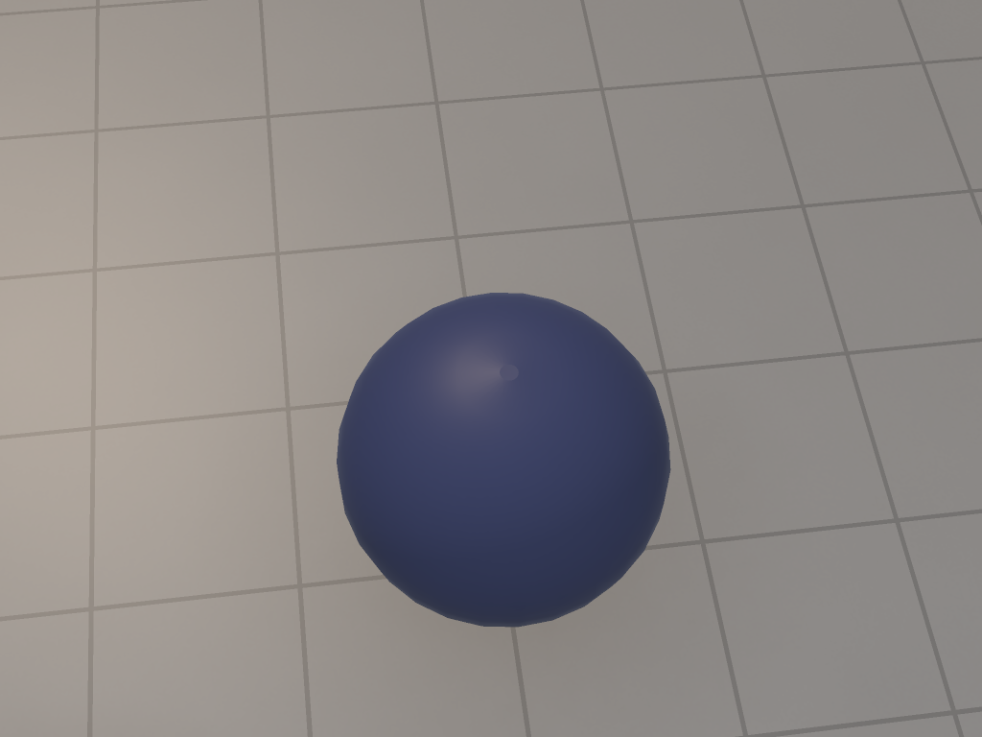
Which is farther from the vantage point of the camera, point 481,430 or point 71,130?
point 71,130

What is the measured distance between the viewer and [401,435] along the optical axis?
0.760 feet

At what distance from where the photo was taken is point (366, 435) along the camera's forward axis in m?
0.24

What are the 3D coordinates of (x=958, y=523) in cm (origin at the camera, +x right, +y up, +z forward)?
(8.9, -2.9, 28.2)

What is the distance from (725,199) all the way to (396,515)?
4.92 inches

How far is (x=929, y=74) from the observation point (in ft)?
1.12

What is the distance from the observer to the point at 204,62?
338 millimetres

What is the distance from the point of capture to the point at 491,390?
9.01 inches

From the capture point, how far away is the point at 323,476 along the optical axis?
284mm

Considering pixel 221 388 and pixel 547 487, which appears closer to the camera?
pixel 547 487

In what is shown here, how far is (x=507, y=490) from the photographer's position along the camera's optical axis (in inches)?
8.91

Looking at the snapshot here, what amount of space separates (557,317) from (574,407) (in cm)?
1.9

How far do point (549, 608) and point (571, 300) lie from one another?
0.09 metres

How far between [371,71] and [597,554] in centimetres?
14.8

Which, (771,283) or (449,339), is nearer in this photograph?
(449,339)

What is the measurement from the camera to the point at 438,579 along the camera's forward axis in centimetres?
23.5

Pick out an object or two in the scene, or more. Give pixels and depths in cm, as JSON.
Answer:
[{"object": "ball", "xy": [503, 460], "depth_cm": 22.6}]

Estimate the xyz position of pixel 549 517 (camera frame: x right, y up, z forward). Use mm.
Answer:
(9, -23, 228)
